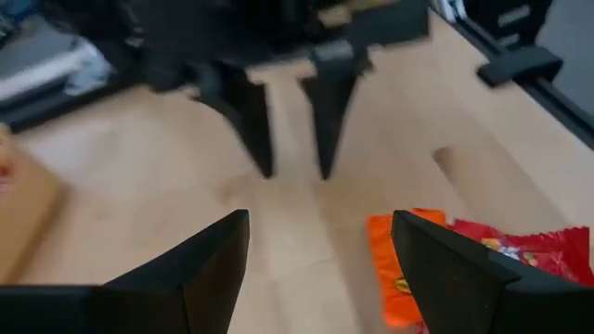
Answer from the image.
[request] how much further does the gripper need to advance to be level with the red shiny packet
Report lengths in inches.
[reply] 1.5 inches
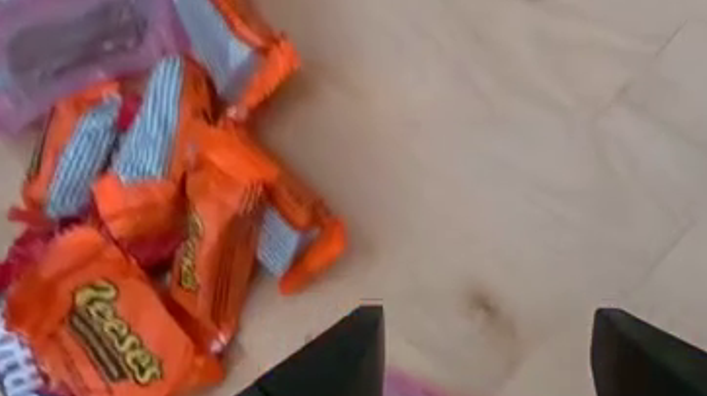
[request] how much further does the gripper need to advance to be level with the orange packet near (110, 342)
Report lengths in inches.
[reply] 4.2 inches
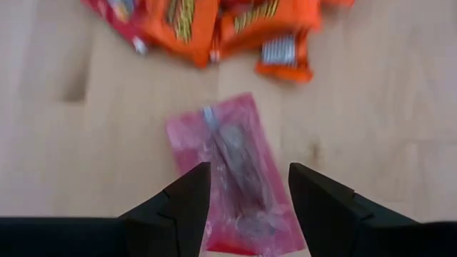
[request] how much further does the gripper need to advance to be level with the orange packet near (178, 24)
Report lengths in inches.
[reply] 3.0 inches
